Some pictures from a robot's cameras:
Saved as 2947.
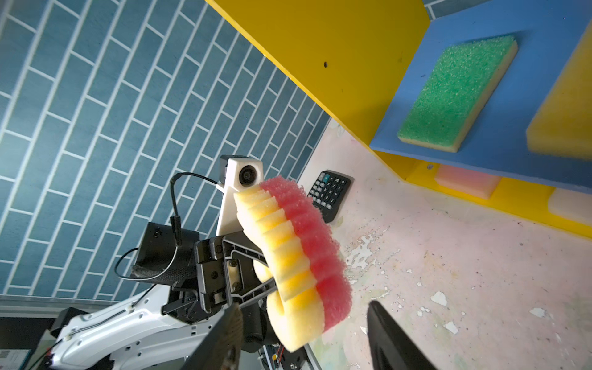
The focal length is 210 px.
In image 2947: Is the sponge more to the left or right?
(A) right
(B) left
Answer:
(A)
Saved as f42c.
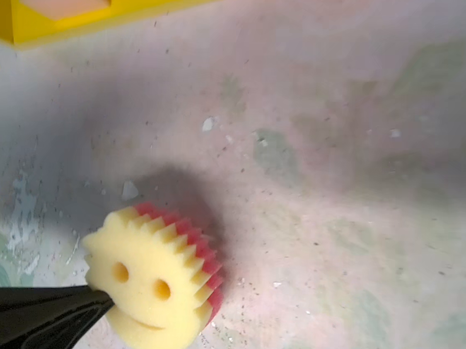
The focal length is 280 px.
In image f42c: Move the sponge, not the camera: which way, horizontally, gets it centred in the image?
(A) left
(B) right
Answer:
(B)
